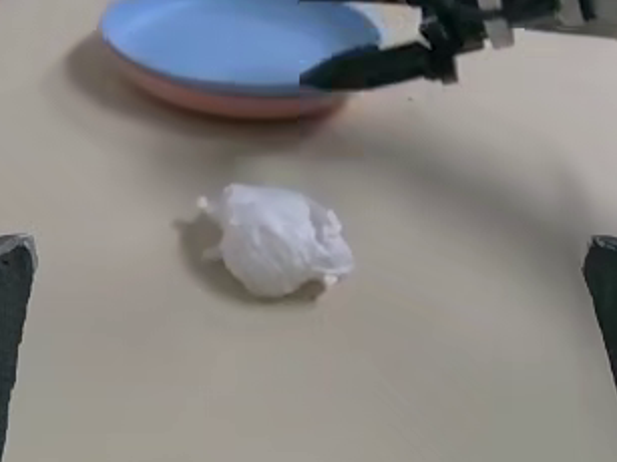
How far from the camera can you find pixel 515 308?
36.9 cm

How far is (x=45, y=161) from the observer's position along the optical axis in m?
0.422

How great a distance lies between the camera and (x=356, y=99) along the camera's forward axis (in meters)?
0.520

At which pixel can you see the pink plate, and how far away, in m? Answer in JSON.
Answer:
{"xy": [193, 95], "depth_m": 0.465}

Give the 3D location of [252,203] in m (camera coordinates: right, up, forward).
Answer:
(-0.026, 0.012, 0.355)

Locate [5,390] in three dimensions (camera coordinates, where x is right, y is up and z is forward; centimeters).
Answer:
(-3.5, -1.8, 8.8)

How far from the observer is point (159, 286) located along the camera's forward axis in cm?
35.0

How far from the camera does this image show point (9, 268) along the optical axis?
0.300ft

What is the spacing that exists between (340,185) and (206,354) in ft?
0.489

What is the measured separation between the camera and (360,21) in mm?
572

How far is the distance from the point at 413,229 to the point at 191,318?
0.131 metres

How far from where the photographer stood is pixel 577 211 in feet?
1.453

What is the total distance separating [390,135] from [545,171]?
9.2 cm

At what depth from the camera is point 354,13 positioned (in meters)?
0.578

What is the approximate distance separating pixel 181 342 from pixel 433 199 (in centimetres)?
17.4
